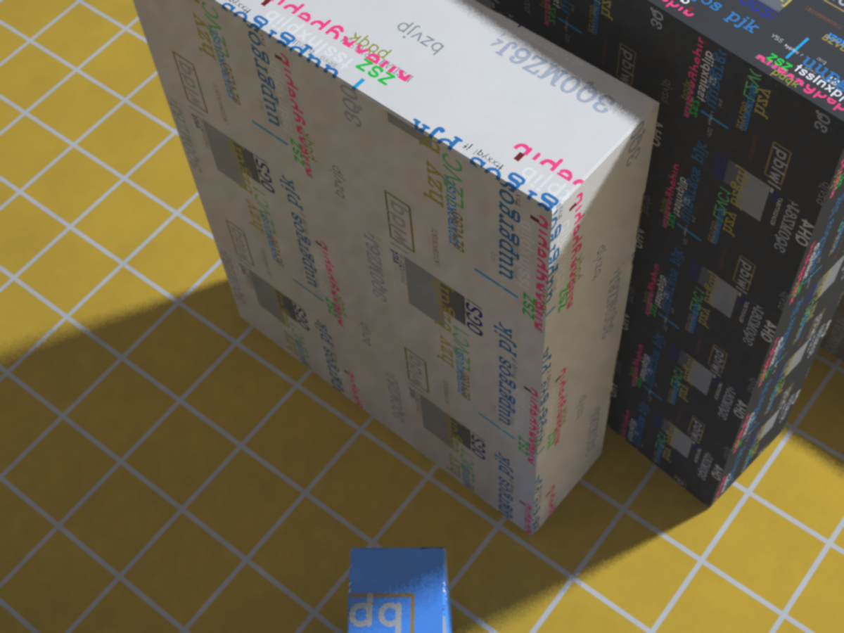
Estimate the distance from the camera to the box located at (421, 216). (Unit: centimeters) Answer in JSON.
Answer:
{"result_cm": 42.2}
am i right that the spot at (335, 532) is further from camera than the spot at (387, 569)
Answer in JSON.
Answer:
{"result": true}
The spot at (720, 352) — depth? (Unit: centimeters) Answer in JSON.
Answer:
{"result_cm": 48.1}
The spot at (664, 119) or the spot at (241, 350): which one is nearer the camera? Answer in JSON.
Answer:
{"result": "spot at (664, 119)"}
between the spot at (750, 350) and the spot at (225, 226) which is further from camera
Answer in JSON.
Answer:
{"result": "spot at (225, 226)"}
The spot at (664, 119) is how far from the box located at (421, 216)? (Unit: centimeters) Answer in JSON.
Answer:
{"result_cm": 8.8}
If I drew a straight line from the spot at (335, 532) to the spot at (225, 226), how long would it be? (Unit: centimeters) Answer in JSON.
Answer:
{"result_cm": 15.4}
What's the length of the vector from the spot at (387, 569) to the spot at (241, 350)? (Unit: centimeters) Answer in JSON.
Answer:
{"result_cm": 19.7}
